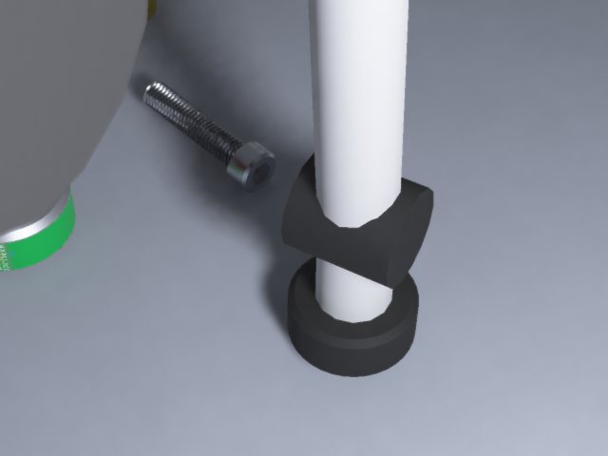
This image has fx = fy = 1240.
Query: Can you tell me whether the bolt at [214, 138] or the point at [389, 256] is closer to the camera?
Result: the point at [389, 256]
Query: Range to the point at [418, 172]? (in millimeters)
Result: 847mm
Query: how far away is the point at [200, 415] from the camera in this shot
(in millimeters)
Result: 711mm
